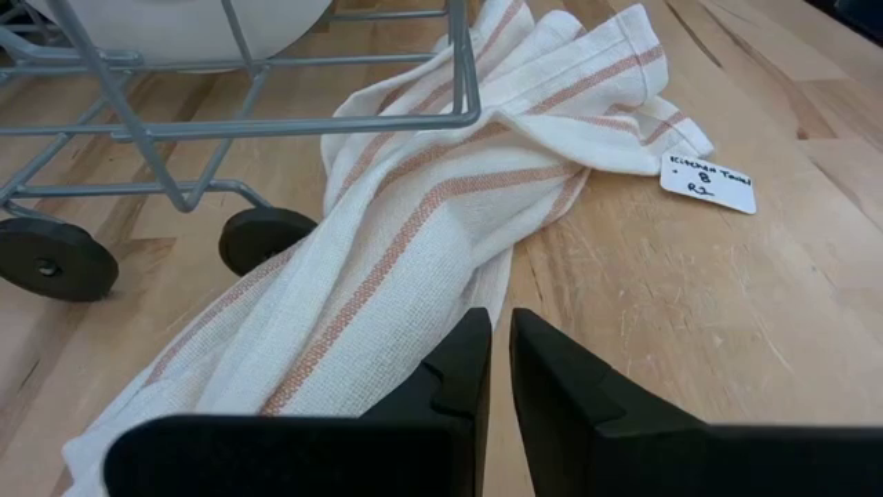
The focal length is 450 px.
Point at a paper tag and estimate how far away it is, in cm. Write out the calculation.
Position in the image: (711, 182)
Edge pixels: (661, 168), (754, 195)
Size in pixels = sqrt((754 - 661)^2 + (195 - 168)^2) = 97 px
True size: about 5.0 cm
Depth = focal length * true size / size in pixels = 450 * 5.0 / 97 = 23.2 cm
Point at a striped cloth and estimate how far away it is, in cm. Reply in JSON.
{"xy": [413, 207], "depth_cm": 17.3}
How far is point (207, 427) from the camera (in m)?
0.035
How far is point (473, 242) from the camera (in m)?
0.189
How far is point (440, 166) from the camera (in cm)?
19.1
